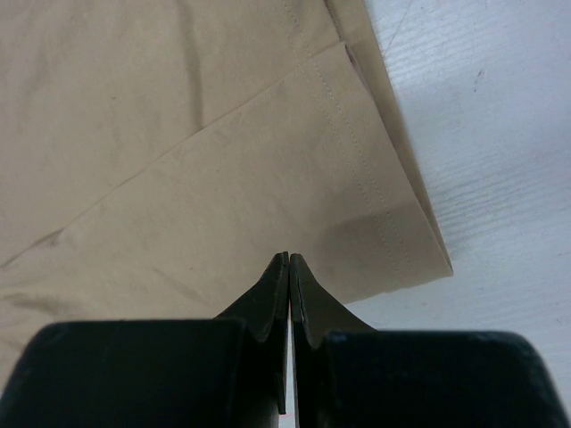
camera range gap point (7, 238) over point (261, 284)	14.2 centimetres
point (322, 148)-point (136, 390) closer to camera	point (136, 390)
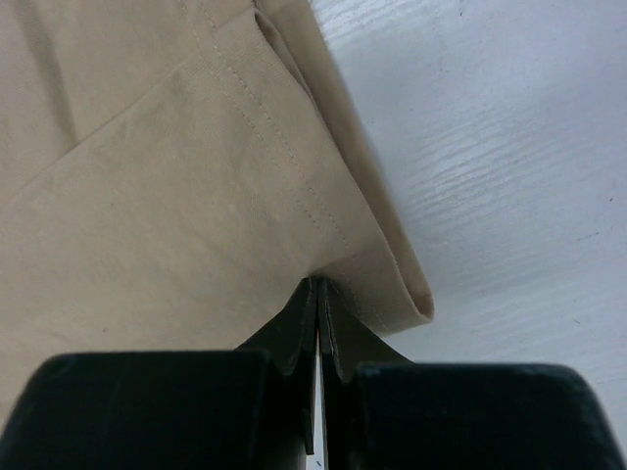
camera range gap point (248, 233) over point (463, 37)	3.0 centimetres
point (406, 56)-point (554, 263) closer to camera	point (406, 56)
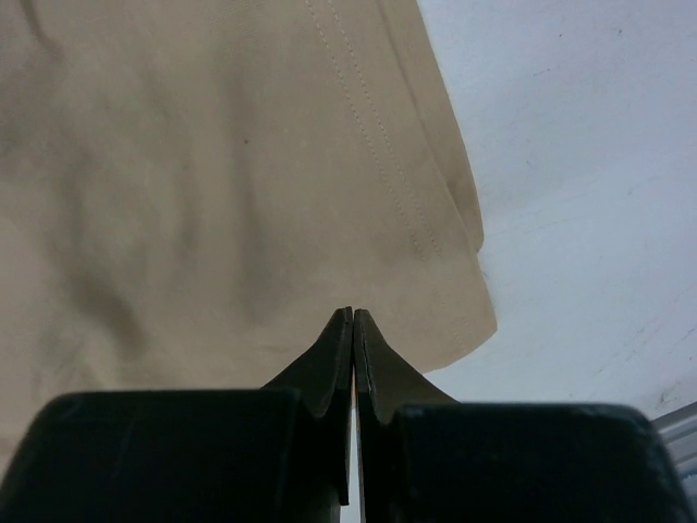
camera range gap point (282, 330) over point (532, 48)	3.0 centimetres
